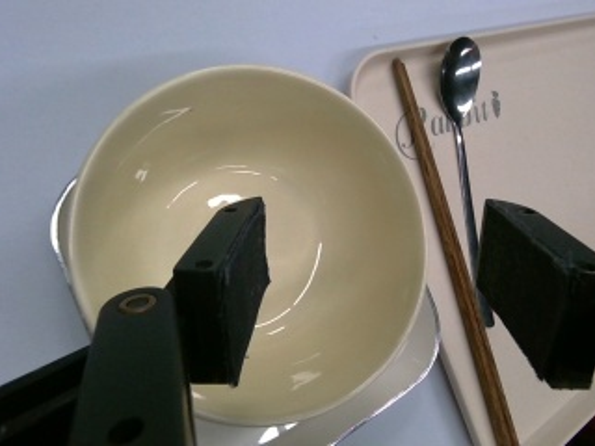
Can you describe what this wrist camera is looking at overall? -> The camera looks down at tableware on a pale bluish surface, with black gripper fingers reaching into view. A rounded, empty vessel sits on a silver-edged item in the middle. To the right, a spoon and a wooden stick lie on a light tray with dark lettering.
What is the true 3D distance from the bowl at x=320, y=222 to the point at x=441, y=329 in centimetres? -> around 10.1 cm
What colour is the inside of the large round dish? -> Cream or pale yellow
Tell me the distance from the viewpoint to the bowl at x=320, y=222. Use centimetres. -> around 19.7 cm
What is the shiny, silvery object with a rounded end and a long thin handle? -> It is a metal spoon.
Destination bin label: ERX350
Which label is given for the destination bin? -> ERX350
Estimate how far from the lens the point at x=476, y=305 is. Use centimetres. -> around 23.6 cm
